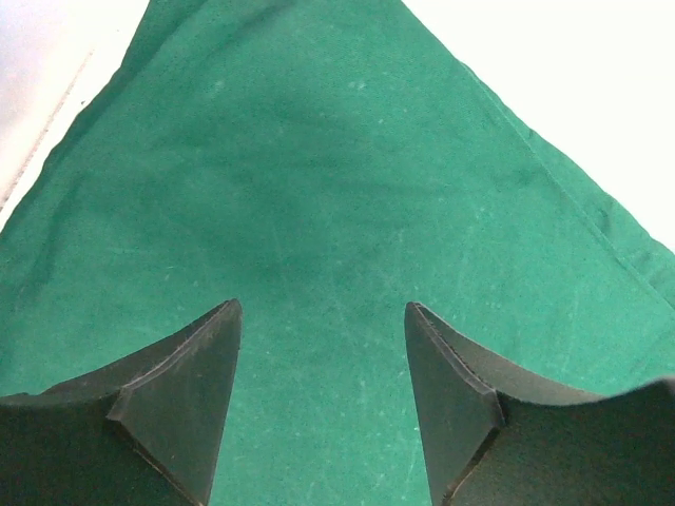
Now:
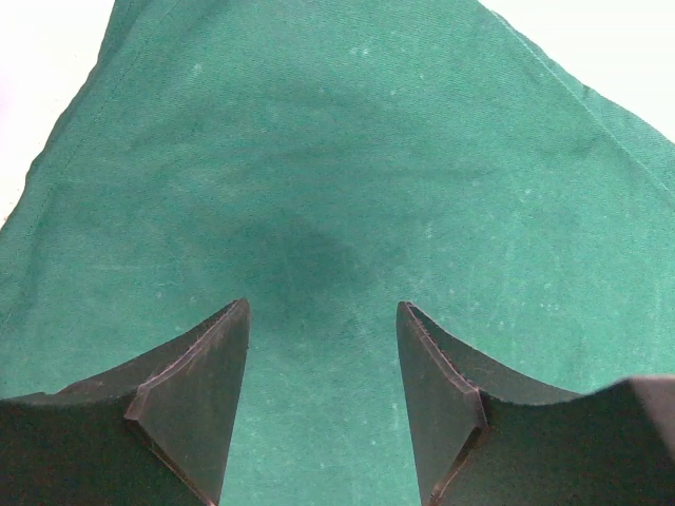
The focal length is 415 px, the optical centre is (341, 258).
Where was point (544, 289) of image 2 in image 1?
[490, 290]
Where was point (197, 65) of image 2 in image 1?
[219, 83]
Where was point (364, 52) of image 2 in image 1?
[360, 86]
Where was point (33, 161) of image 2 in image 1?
[52, 150]
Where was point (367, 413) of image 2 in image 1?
[339, 389]
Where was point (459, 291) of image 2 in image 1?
[422, 288]
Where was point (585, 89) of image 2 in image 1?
[530, 131]
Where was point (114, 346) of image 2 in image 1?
[119, 321]
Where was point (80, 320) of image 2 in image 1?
[90, 296]
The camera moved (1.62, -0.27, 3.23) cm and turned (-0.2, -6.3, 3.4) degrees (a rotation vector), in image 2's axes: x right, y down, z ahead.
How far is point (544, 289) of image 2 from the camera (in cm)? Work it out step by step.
In image 1: (490, 290)
Lens distortion: small
Without the rotation = (490, 290) rotated by (0.2, 6.3, -3.4) degrees = (546, 279)
Shift in y = 279 - 289 = -10 px
Pixels from centre = 279 - 258 = 21 px
Depth = (focal length · move down - pixels from centre · move ahead) / shift = (415 · (-0.27) - 21 · 3.23) / (-10) = (-112.05 - 67.83) / (-10) = -179.88 / (-10) = 18.0 cm
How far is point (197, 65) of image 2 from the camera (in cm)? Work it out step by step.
In image 1: (219, 83)
Lens distortion: small
Without the rotation = (219, 83) rotated by (0.2, 6.3, -3.4) degrees = (257, 92)
Shift in x = 257 - 197 = 60 px
Pixels from centre = 257 - 341 = -84 px
Depth = (focal length · move right - pixels from centre · move ahead) / shift = (415 · 1.62 - (-84) · 3.23) / 60 = (672.3 - (-271.32)) / 60 = 943.62 / 60 = 15.7 cm
